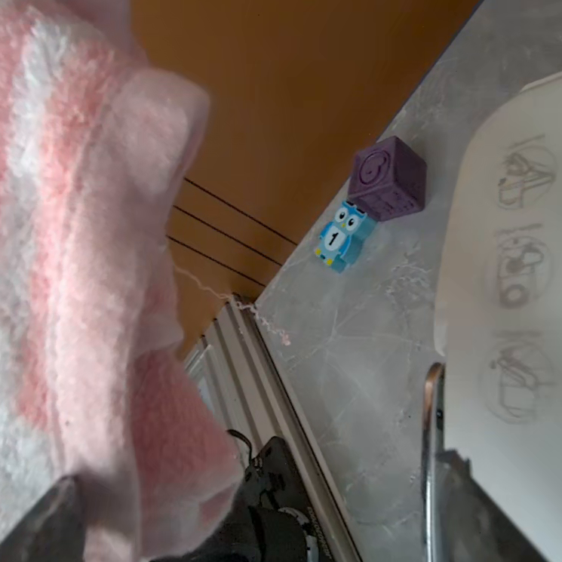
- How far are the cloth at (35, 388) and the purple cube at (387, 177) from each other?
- Straight line: 43.9 cm.
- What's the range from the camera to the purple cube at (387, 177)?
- Somewhere near 49.7 cm.
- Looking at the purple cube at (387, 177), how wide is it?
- Somewhere near 7.5 cm.
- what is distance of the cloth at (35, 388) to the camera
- Its depth is about 9.4 cm.
